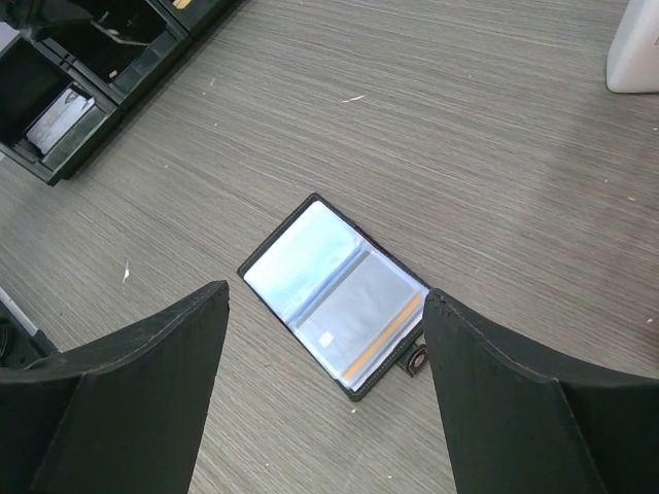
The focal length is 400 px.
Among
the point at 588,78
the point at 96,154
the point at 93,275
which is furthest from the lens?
the point at 96,154

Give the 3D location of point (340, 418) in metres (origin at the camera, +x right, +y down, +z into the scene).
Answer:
(0.007, 0.128, 0.300)

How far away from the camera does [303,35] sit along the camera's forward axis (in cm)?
46.3

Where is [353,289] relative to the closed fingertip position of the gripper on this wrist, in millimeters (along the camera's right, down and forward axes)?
(21, 16, 173)

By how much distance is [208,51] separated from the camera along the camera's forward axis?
0.502m

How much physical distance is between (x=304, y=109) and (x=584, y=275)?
0.297m

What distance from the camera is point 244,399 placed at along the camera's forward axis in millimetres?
326

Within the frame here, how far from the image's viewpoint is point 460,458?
4.18 inches

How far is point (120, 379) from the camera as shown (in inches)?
2.94

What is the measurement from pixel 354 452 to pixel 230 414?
0.348ft

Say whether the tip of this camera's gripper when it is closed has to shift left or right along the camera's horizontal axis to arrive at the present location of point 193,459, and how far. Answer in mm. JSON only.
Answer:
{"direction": "left", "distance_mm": 37}

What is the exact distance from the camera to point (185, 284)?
38.4 centimetres

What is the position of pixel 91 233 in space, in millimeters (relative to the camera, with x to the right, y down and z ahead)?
(-268, -15, 447)

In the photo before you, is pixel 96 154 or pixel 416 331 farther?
pixel 96 154

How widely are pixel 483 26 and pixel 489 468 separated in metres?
0.420

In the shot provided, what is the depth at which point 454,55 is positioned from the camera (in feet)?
1.278

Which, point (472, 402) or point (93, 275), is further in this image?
point (93, 275)

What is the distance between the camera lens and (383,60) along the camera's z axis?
414mm

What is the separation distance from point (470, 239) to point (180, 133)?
341 millimetres

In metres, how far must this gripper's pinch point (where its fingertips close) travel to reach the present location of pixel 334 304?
0.175

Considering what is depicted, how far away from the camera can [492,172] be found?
1.098 feet

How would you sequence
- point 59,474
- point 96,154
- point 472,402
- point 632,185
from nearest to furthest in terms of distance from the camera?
point 59,474 → point 472,402 → point 632,185 → point 96,154

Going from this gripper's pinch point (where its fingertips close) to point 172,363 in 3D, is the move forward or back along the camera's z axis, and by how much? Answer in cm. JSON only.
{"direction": "back", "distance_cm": 5.1}

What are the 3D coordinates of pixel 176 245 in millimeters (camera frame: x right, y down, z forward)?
(-155, -1, 404)

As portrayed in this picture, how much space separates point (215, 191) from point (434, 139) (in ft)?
0.726

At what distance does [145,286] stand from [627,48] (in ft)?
1.493

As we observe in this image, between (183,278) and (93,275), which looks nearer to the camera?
(183,278)
